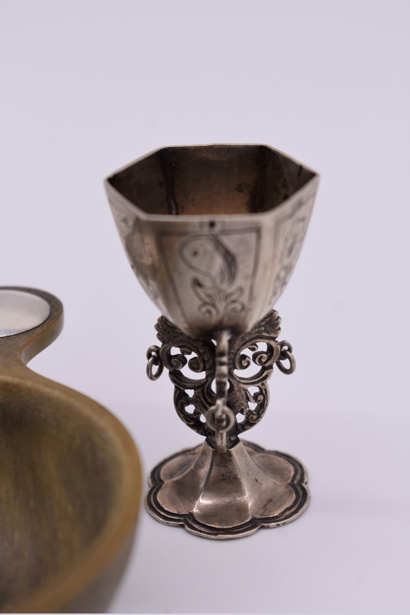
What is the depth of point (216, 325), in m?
0.362
